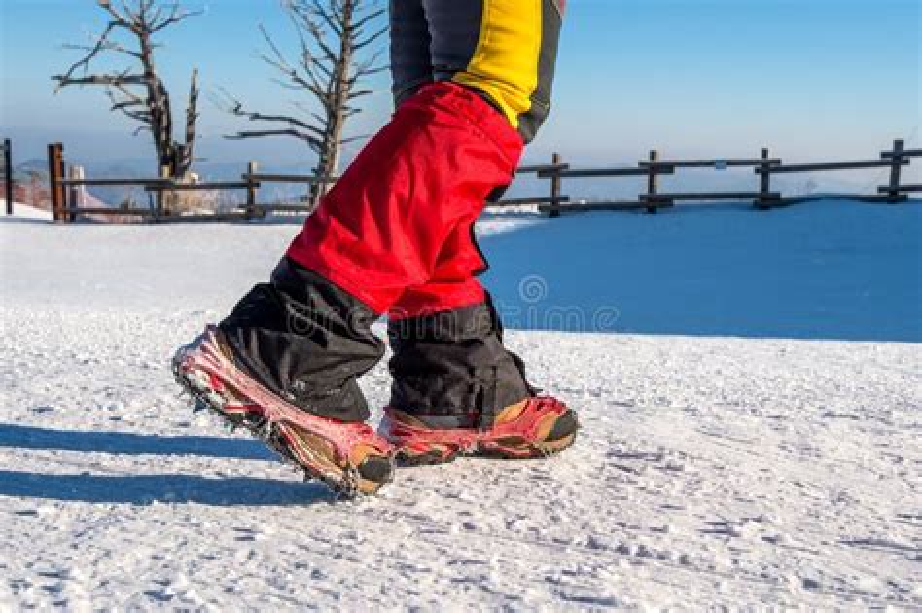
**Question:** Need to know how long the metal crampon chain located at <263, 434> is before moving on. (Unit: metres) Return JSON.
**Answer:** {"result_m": 0.25}

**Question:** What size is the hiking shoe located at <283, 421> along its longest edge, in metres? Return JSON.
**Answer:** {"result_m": 0.28}

